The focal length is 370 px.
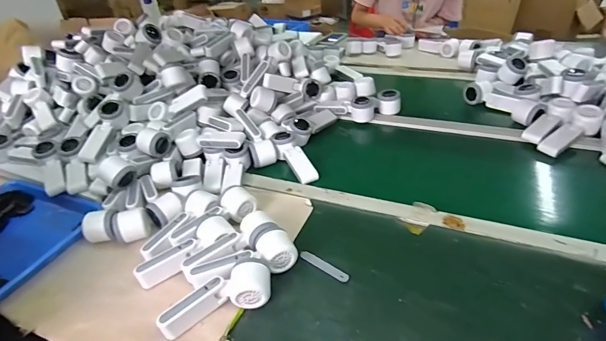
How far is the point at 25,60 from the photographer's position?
3.476 feet

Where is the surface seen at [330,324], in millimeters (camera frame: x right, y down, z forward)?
(40, 218, 527)

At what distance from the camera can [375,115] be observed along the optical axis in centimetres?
99.5

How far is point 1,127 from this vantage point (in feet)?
3.099

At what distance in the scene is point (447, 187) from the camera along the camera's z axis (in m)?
0.953

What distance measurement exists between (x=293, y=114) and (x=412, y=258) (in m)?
0.509

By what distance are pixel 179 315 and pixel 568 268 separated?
1.878 ft

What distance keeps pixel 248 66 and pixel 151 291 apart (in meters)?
0.685

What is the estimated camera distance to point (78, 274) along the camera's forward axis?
649 mm

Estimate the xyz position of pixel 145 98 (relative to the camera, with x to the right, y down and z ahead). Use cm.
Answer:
(-41.2, -18.8, 97.1)

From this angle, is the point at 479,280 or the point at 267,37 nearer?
the point at 479,280

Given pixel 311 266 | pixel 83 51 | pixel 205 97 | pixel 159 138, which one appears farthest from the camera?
pixel 83 51

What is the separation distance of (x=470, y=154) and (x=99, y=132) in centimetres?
90.6

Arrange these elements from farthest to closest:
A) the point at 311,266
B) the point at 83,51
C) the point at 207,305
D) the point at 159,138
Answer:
1. the point at 83,51
2. the point at 159,138
3. the point at 311,266
4. the point at 207,305

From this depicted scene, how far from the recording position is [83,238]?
27.61 inches

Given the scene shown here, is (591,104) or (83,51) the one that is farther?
(83,51)

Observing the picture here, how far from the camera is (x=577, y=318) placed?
0.496m

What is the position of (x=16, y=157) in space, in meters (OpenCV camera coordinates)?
(-0.706, -0.031, 0.915)

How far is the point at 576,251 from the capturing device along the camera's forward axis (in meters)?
0.571

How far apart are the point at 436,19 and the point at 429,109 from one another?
0.428 meters

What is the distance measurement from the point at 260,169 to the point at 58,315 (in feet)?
1.534

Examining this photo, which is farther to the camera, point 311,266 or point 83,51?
point 83,51

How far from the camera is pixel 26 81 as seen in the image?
3.417 feet
